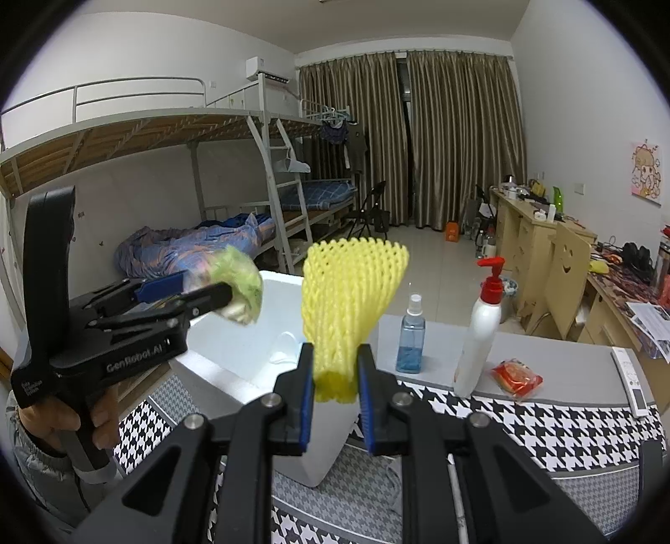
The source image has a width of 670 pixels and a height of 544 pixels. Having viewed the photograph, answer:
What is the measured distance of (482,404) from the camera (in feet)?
0.960

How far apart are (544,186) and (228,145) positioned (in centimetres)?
360.7

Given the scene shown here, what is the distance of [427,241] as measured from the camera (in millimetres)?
3066

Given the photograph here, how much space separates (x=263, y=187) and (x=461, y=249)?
2.633 metres

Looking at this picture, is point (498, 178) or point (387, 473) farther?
point (498, 178)

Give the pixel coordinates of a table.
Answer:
[545, 423]

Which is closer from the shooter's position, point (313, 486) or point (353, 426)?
point (313, 486)

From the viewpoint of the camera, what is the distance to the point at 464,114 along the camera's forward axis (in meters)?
2.569

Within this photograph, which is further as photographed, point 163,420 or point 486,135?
point 486,135

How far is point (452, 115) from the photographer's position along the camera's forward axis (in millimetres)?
2653

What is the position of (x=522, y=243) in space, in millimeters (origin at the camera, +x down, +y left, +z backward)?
(-305, -1383, -1515)

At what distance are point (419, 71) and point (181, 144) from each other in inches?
124.28

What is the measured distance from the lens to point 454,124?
106.73 inches

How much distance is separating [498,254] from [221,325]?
2.723m

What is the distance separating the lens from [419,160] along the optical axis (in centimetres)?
315.4

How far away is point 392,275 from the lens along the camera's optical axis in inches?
5.96

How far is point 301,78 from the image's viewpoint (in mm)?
3140

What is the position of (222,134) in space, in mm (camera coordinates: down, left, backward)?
(-1489, 1123, -2050)
